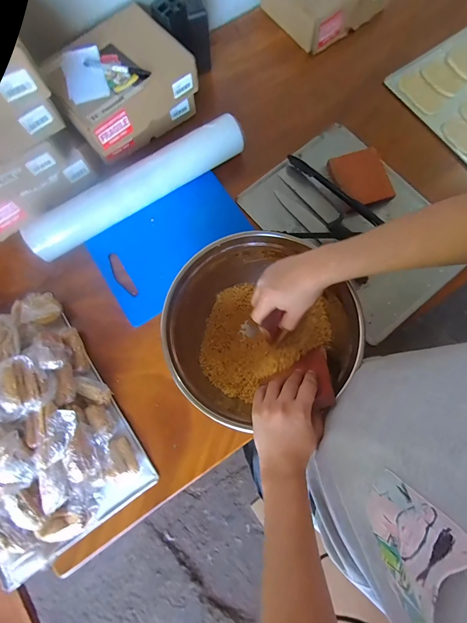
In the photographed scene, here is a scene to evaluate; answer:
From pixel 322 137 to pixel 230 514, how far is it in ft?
4.61

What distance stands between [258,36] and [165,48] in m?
0.33

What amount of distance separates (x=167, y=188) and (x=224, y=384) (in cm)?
46.0

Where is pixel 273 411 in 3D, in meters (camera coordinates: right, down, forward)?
(0.051, 0.130, 0.373)

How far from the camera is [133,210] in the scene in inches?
25.18

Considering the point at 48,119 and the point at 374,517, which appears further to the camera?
the point at 48,119

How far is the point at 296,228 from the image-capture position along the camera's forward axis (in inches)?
25.65

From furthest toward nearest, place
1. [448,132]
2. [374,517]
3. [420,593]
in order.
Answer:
[448,132] → [374,517] → [420,593]

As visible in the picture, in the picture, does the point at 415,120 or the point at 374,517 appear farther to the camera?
the point at 415,120

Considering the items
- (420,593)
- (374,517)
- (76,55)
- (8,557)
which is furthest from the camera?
(76,55)

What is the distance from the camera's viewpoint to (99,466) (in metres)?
0.51

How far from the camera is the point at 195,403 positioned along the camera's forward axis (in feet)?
1.39

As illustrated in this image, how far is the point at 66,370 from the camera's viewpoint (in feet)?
1.77

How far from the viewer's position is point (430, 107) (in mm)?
732

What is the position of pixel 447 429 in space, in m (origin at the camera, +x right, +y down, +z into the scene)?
(0.170, 0.094, 0.229)

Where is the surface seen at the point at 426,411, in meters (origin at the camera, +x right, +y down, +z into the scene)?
(0.171, 0.088, 0.255)

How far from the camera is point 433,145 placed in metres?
0.71

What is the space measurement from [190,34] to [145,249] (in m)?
0.48

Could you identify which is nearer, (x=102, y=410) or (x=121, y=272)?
(x=102, y=410)

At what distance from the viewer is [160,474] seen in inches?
21.81

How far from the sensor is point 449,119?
2.377 ft

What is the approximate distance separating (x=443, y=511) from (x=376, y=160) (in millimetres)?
717

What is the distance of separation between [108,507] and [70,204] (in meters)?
0.60
